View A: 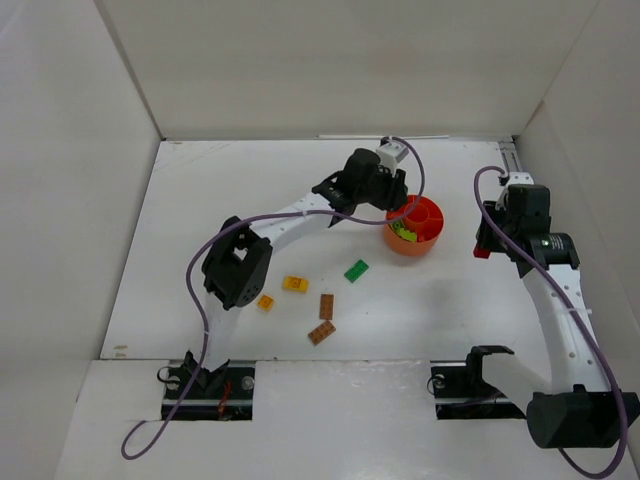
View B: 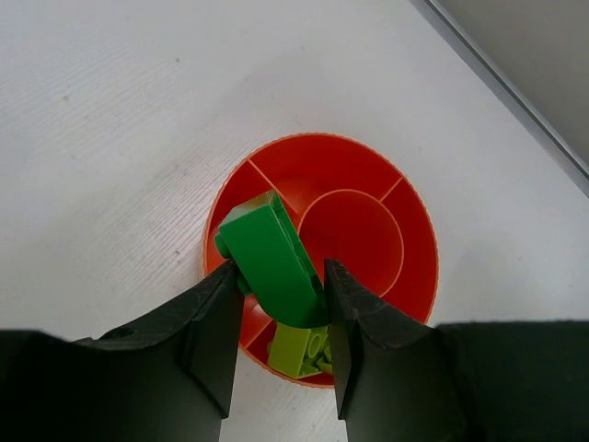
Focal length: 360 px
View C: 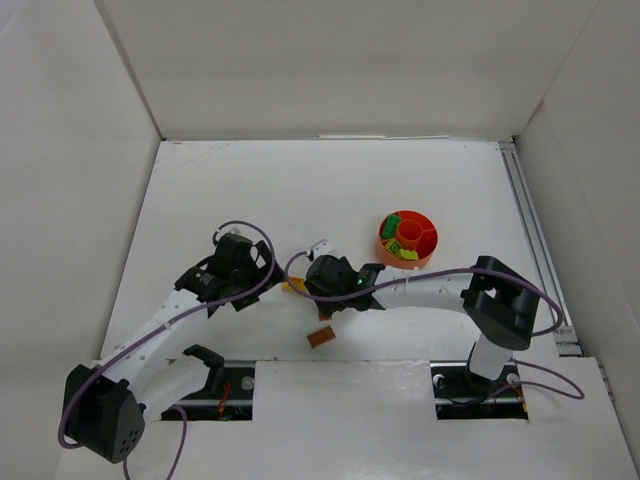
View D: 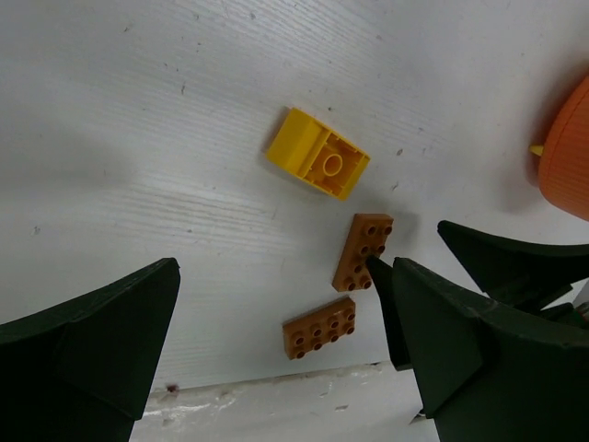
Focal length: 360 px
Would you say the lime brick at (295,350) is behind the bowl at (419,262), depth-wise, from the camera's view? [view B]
nope
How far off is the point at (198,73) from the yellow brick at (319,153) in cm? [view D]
About 7.4 centimeters, straight-line.
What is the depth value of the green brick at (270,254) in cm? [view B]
11.8 centimeters, roughly.
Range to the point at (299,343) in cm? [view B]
Maybe 18.0 centimeters.
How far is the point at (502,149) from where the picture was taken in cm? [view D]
It's 31.5 centimeters away.
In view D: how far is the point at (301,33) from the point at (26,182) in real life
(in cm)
Looks like 14.7 centimeters.
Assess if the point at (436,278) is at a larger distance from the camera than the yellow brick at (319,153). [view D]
nope
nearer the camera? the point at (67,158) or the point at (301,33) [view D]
The point at (67,158) is nearer.
